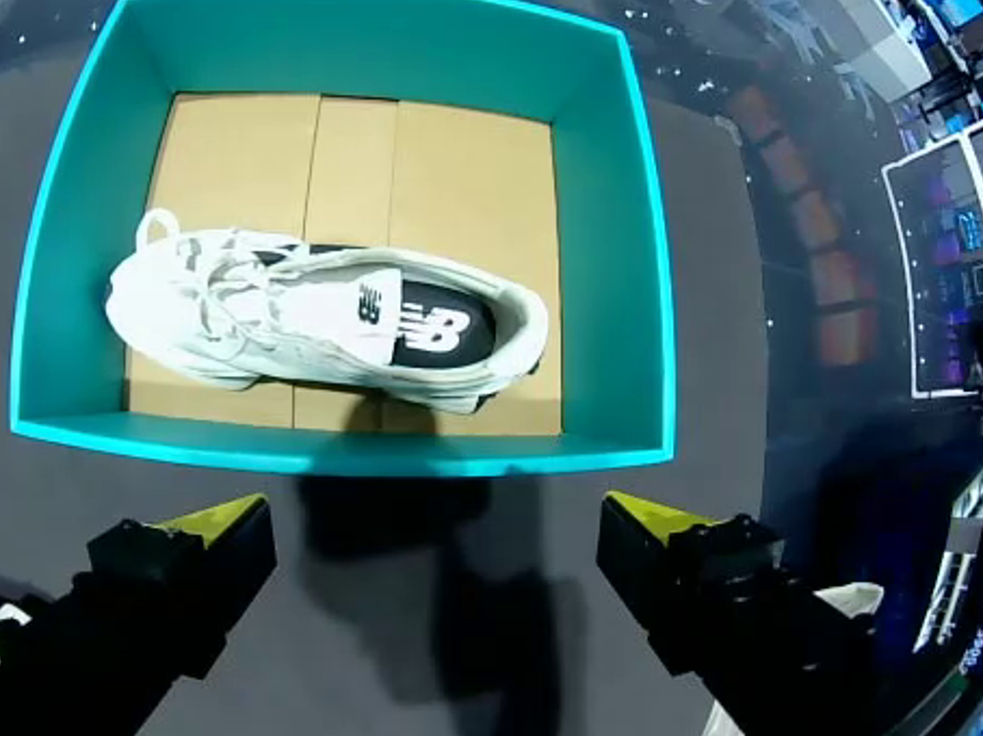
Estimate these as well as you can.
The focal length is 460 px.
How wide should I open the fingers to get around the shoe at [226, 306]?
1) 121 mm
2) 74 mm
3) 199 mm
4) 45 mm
2) 74 mm

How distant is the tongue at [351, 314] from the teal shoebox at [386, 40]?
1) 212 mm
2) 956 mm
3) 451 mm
1) 212 mm

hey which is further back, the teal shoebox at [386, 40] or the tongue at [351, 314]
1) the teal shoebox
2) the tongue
1) the teal shoebox

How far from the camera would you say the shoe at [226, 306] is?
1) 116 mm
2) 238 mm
2) 238 mm

